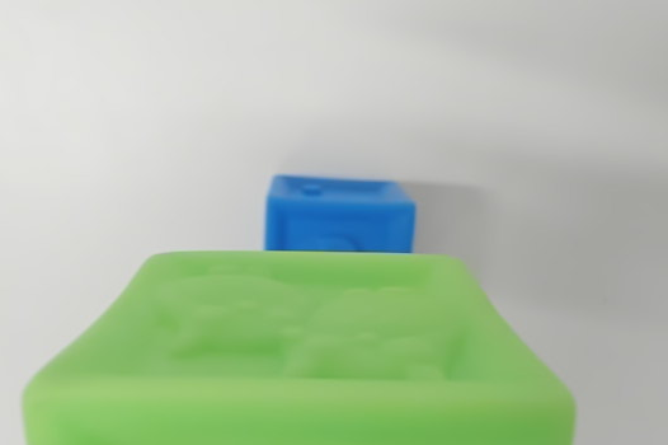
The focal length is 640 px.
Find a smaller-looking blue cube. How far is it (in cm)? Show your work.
Location: (339, 214)
Edge pixels: (266, 212), (415, 215)
Span in pixels = √((415 − 266)² + (215 − 212)²) = 149 px
Physical span ≈ 5.3 cm
Distance from the camera = focal length × physical span ÷ span in pixels = 640 × 5.3 ÷ 149 = 22.8 cm
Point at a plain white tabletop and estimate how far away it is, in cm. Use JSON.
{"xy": [50, 160], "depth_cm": 27.3}
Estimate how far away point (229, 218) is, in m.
0.280
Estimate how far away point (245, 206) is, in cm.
27.9
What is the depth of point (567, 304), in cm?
29.1
